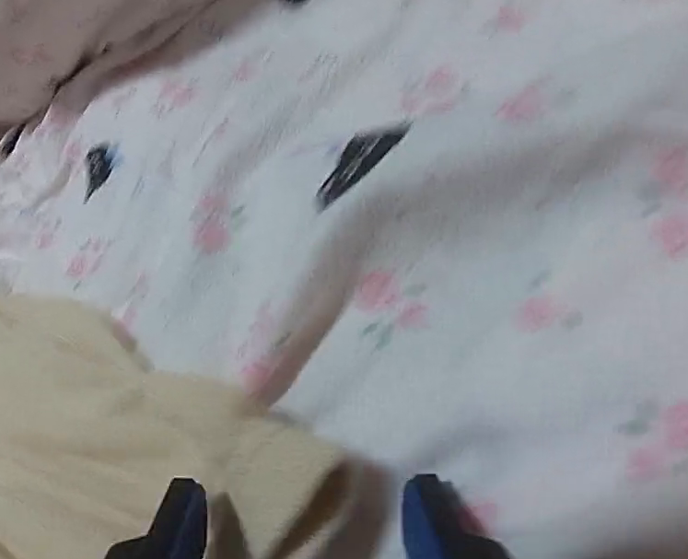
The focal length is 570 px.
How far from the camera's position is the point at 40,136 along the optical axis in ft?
1.09

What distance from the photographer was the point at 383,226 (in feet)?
0.47

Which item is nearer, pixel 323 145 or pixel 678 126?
pixel 678 126

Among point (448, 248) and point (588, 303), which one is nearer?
point (588, 303)

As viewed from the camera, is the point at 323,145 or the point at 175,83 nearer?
the point at 323,145

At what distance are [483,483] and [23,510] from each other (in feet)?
0.49

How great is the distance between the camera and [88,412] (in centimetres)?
16.8

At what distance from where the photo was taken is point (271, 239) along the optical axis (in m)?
0.17

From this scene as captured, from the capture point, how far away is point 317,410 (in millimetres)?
144

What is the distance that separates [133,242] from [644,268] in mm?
183

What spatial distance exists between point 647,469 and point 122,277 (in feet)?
0.62

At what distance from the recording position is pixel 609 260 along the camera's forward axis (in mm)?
124

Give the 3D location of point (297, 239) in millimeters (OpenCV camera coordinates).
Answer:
(-13, -11, 161)

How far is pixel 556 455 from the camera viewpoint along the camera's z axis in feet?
0.36

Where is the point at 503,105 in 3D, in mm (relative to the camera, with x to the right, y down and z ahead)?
(41, -45, 137)

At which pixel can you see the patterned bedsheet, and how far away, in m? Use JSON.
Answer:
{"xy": [641, 168], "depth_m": 0.124}

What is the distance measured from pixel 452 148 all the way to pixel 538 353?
0.175 feet

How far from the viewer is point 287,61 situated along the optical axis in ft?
0.75
